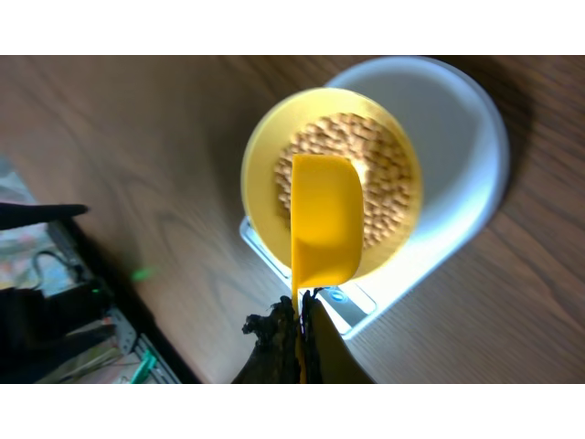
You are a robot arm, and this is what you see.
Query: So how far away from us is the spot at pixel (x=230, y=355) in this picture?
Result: 380 millimetres
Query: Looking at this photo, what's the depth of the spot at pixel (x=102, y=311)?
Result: 461 millimetres
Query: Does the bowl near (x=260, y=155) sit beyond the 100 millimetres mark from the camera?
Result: yes
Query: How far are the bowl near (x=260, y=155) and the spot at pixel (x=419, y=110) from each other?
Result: 103 millimetres
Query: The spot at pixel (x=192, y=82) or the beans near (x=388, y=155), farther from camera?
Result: the spot at pixel (x=192, y=82)
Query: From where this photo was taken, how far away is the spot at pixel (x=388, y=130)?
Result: 183 millimetres
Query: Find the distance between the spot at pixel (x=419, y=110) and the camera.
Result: 183 millimetres
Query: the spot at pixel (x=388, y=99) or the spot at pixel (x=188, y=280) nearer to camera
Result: the spot at pixel (x=388, y=99)
